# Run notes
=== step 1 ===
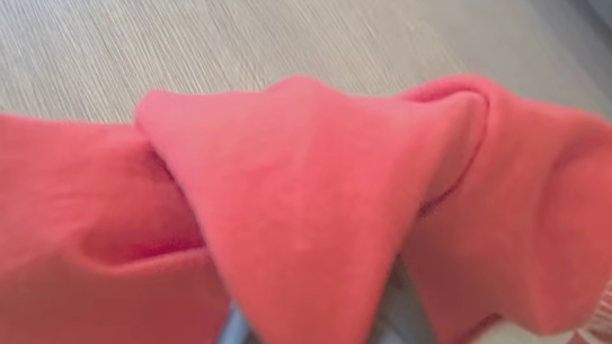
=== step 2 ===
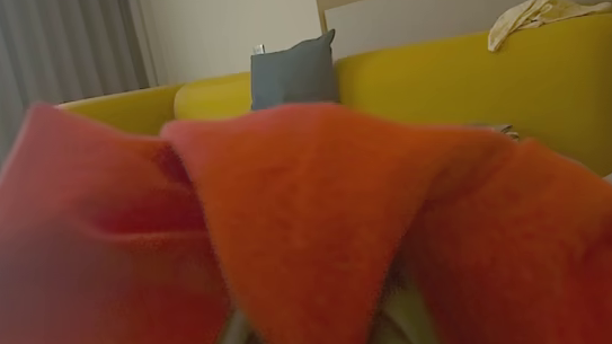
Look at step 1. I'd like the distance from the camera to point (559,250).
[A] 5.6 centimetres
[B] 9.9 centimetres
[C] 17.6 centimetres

B

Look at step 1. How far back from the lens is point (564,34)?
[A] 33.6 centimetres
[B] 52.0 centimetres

B

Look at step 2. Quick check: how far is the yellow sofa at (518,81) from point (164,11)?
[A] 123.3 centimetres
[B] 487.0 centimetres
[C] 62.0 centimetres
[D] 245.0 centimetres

D

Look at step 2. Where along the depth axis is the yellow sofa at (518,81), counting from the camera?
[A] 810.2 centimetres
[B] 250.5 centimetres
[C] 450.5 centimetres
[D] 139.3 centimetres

D

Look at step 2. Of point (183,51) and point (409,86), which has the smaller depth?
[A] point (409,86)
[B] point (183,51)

A

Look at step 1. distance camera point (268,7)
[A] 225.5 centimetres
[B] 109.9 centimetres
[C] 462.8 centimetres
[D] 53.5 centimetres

D

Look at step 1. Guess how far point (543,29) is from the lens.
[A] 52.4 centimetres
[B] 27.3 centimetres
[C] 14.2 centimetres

A

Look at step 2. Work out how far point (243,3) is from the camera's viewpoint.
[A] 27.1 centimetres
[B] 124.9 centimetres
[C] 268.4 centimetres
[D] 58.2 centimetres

C

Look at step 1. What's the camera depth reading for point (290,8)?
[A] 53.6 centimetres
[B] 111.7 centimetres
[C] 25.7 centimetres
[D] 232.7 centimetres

A

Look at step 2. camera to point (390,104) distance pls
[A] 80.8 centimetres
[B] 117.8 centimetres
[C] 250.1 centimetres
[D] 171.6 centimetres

D

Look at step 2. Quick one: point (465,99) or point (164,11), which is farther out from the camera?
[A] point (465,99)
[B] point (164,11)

B

